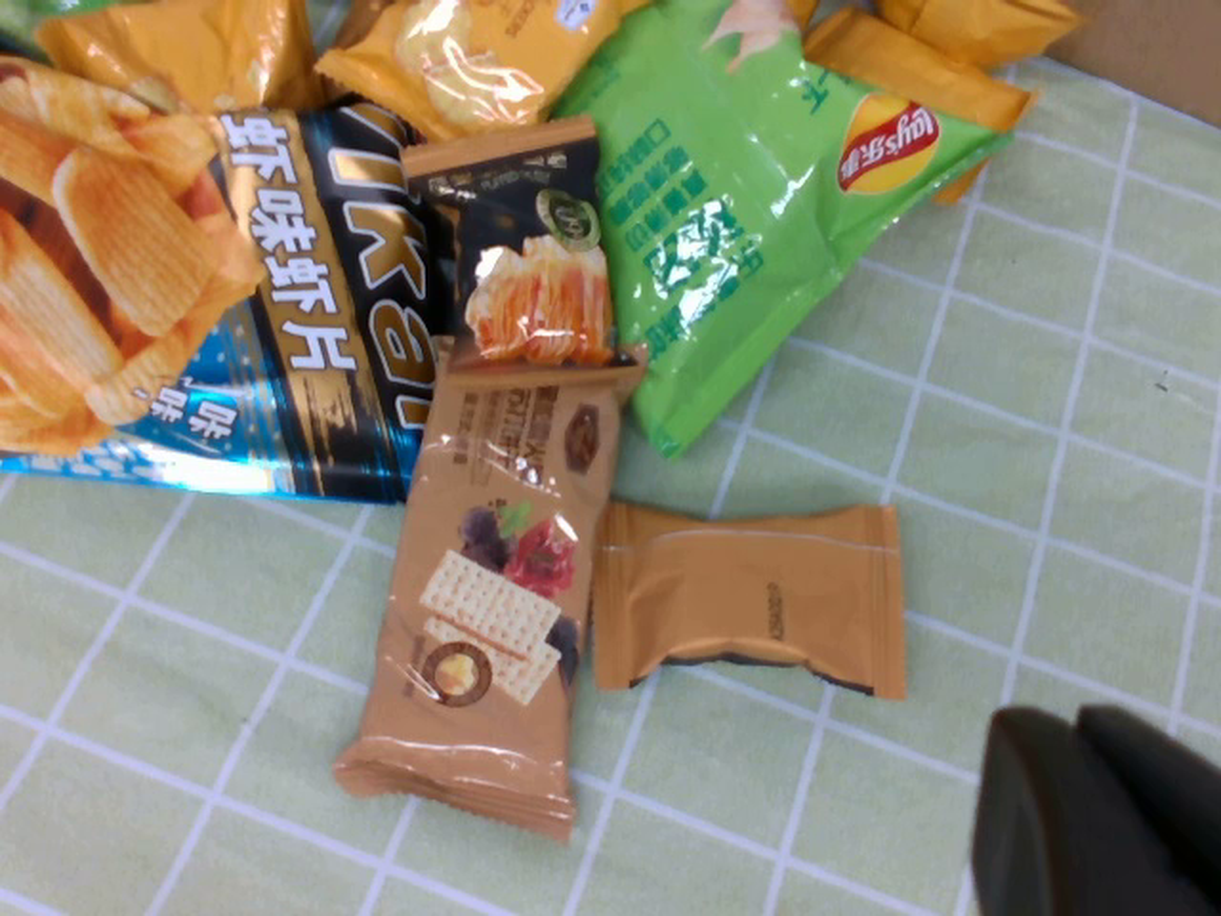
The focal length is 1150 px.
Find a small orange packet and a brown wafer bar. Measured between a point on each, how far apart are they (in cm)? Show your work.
Small orange packet: pixel (746, 596), depth: about 30.4 cm
Brown wafer bar: pixel (493, 607), depth: about 30.0 cm
Gap across the image: about 6.6 cm
Depth gap = 30.4 - 30.0 = 0.4 cm
Straight-line distance = sqrt(gap across the image^2 + depth gap^2) = sqrt(6.6^2 + 0.4^2) = 6.6 cm
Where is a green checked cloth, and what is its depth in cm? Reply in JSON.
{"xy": [229, 762], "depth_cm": 29.4}
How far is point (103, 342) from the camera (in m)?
0.301
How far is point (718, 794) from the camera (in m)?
0.304
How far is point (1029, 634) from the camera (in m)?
0.333
